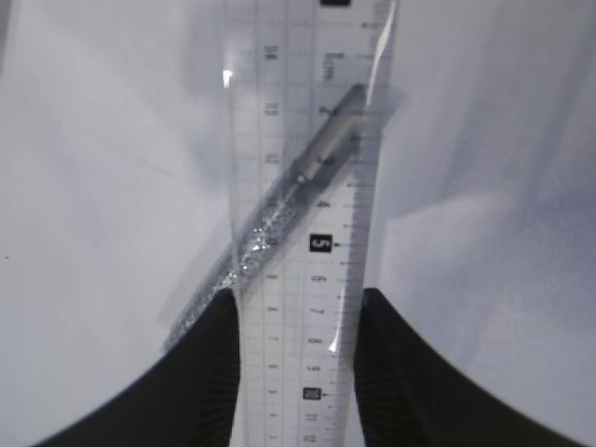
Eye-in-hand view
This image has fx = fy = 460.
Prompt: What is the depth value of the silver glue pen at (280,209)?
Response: 10.7 cm

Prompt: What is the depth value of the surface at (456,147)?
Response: 14.2 cm

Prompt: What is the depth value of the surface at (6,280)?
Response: 19.3 cm

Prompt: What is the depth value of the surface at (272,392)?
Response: 13.7 cm

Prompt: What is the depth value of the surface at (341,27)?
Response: 8.8 cm

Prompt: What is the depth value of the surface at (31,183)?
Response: 17.0 cm

